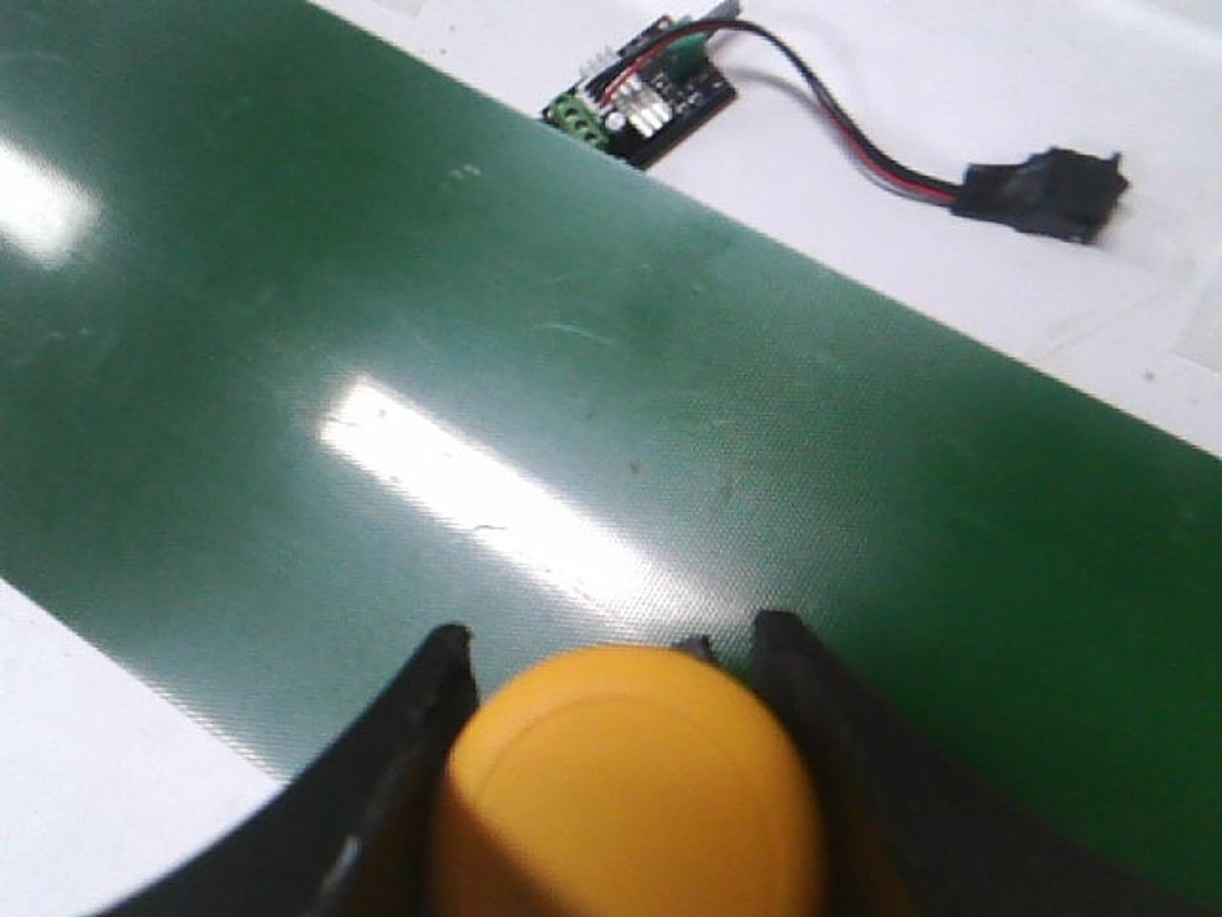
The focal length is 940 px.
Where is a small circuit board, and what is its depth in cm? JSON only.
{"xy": [655, 109], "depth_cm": 27.8}
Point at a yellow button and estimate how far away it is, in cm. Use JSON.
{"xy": [625, 784], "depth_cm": 8.9}
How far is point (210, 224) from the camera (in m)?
0.215
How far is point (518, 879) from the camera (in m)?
0.087
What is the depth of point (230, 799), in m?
0.259
